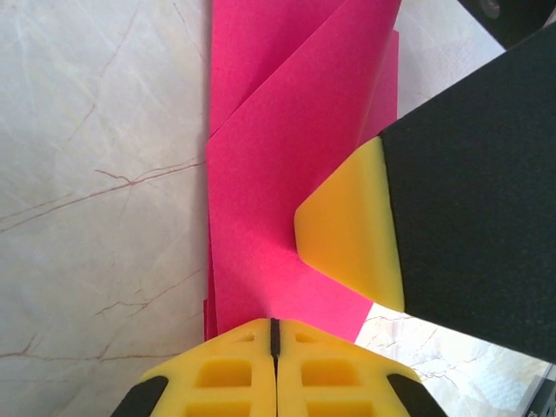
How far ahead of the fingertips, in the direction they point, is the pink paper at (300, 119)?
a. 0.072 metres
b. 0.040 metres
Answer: b.
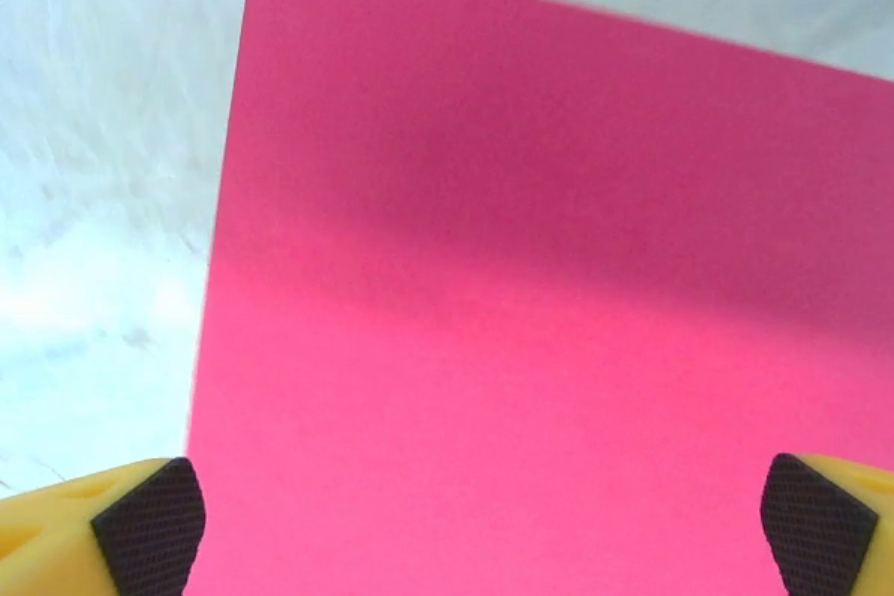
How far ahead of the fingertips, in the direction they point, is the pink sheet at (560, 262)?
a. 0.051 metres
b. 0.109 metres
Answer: a.
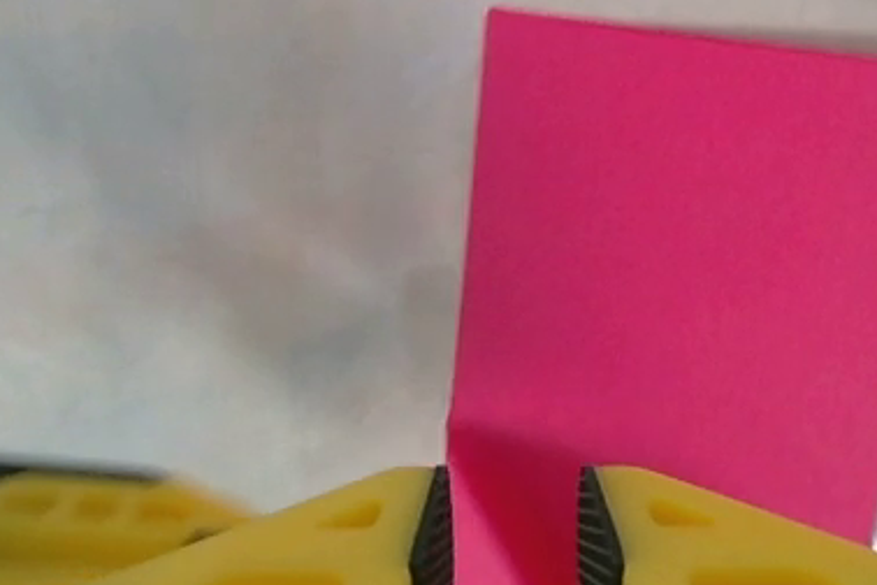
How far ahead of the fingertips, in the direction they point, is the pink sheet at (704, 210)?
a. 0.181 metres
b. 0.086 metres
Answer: b.
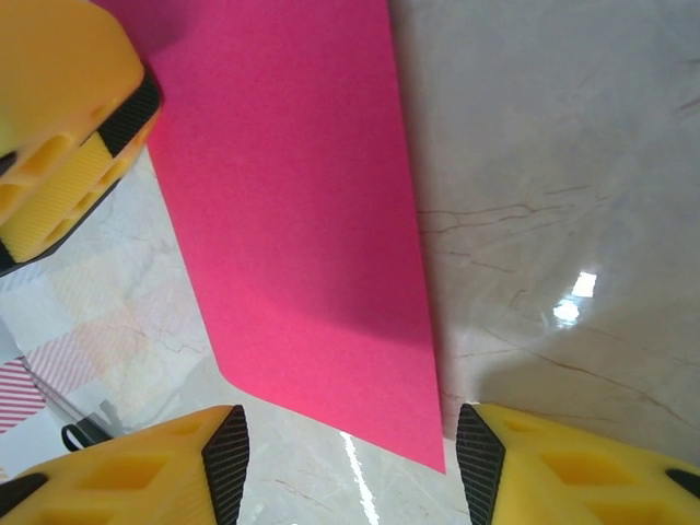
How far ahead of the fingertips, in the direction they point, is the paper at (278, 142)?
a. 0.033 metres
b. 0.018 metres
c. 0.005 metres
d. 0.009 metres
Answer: a.
